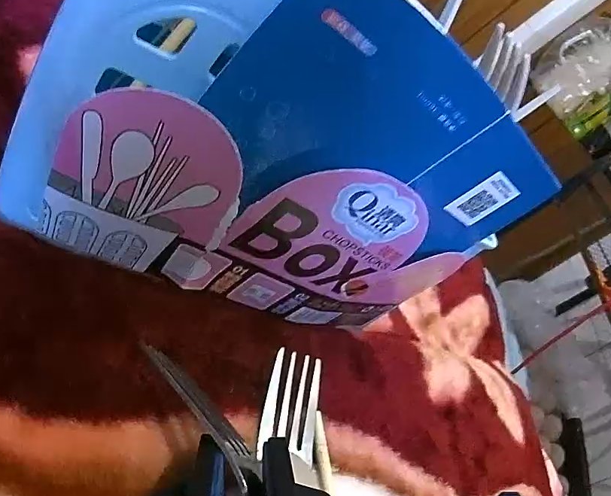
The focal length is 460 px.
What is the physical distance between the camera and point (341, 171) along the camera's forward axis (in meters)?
0.126

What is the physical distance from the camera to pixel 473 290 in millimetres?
371

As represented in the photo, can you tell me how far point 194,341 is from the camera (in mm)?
146

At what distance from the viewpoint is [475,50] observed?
4.289 ft

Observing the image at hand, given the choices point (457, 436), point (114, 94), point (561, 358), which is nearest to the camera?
point (114, 94)

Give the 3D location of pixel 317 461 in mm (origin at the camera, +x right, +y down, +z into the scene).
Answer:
(5, 74, 150)

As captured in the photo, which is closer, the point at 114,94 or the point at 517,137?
the point at 114,94

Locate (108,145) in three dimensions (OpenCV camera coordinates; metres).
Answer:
(-0.048, -0.027, 0.108)

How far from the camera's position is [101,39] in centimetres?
9.3

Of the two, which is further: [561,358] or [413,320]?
[561,358]

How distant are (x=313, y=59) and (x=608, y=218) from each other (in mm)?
485

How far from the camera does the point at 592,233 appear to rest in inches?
24.10

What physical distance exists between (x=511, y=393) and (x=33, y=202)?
0.336 meters

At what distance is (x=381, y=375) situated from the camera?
21.0cm

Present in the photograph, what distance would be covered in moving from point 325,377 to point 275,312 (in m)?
0.033

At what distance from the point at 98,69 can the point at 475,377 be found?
0.917ft

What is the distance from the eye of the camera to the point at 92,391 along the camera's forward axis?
0.365 ft

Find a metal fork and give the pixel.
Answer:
(195,397)
